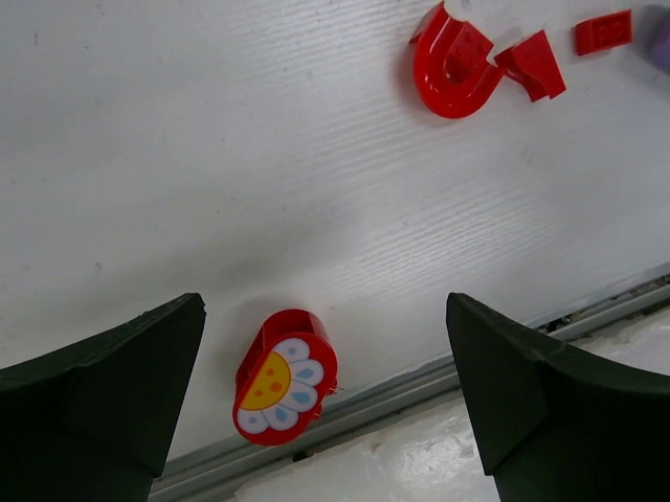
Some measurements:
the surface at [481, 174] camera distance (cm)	22.1
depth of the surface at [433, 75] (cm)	18.9
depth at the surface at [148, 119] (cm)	18.4
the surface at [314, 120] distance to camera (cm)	19.8
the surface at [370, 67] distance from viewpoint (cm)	19.7
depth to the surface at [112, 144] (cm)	18.4
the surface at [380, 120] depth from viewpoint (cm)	20.4
